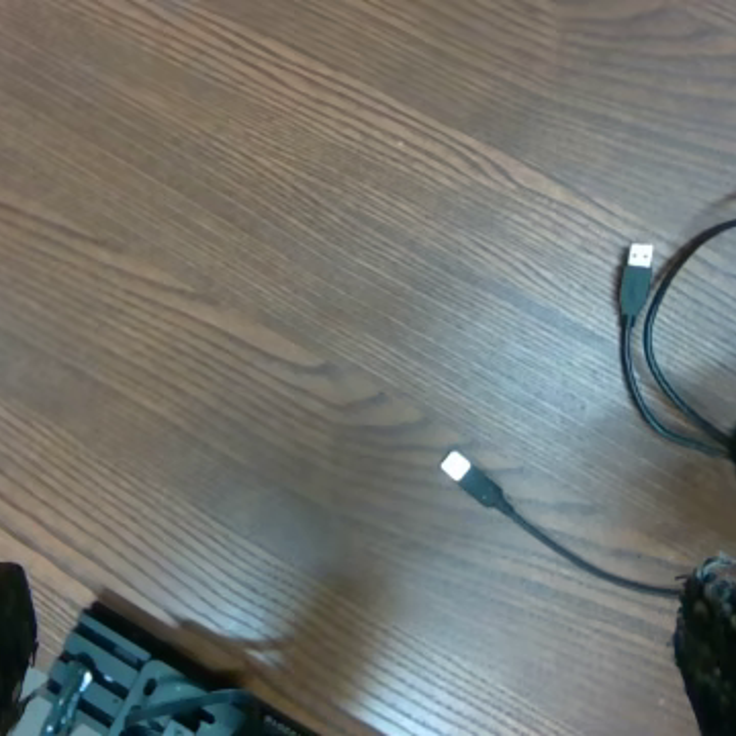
Q1. How far would the fingers have to move in a straight line to touch the silver-tipped plug at column 456, row 469?
a. 12 in b. 9 in
A1. a

